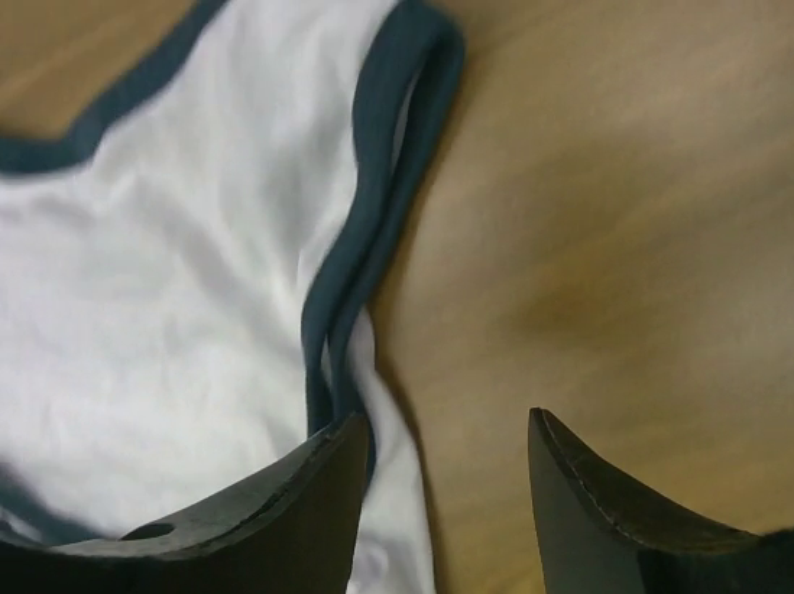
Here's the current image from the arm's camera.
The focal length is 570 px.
left or right from the fingertips to the white cloth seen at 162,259 - Left
gripper advance needed to reach the white cloth - 95 mm
end effector approach offset of the navy-edged strap seen at 420,49 - 105 mm
the navy-edged strap seen at 420,49 horizontal offset from tool tip - Left by 8 mm
